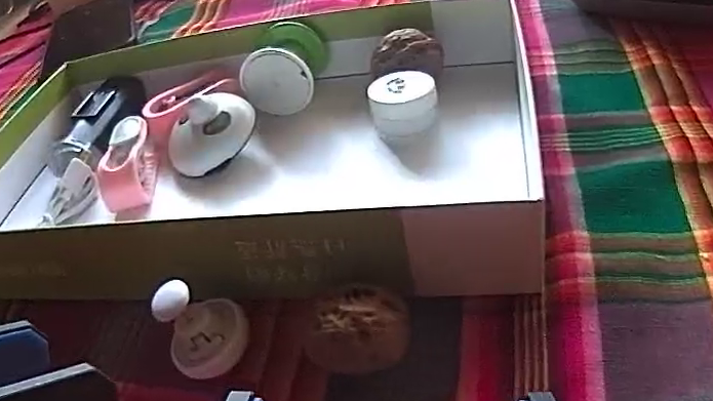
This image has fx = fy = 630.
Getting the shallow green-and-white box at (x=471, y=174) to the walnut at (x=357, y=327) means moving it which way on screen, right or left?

left

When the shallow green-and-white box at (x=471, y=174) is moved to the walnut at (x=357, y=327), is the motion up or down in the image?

down

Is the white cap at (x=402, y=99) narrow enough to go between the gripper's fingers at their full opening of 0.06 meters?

yes

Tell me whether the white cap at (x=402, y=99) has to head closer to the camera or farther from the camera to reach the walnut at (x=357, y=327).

closer

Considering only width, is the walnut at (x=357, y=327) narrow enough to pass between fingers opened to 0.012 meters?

no

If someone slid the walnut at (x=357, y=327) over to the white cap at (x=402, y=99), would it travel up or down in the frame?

up

